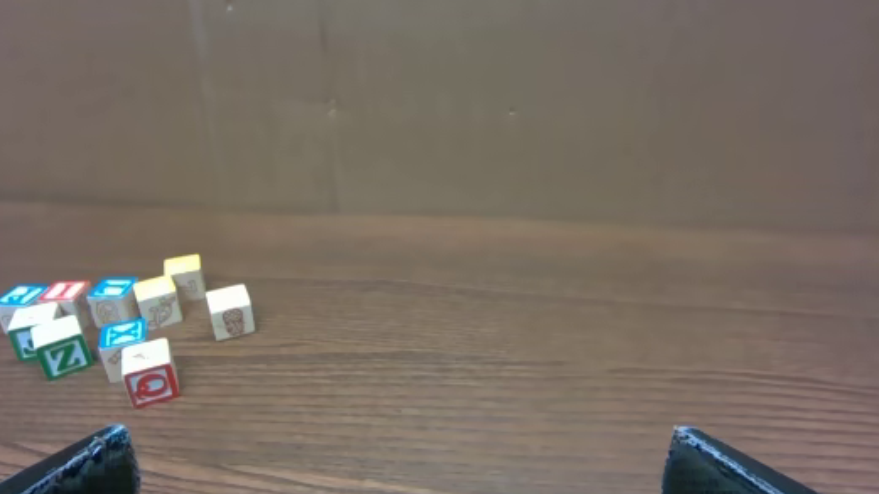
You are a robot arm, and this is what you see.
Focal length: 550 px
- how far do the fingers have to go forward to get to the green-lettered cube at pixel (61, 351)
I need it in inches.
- 9.9 inches
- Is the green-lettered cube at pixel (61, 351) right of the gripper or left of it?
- left
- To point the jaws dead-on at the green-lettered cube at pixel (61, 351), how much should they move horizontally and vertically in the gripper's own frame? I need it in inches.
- left by 9.5 inches, down by 5.9 inches
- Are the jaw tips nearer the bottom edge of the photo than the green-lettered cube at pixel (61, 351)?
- yes
